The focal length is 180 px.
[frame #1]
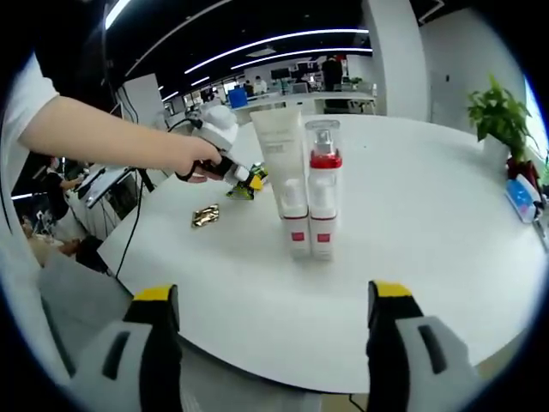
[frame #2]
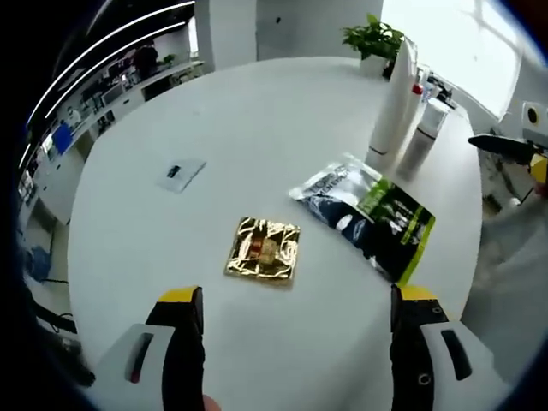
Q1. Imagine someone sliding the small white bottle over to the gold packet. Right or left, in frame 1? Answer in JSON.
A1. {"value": "left"}

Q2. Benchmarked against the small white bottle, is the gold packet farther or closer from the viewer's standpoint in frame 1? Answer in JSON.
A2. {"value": "farther"}

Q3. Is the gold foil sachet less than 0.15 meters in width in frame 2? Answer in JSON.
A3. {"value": true}

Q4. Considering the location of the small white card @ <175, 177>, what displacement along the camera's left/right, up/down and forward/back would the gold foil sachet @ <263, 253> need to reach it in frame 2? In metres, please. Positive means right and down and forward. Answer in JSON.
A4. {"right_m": -0.142, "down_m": -0.088, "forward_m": 0.058}

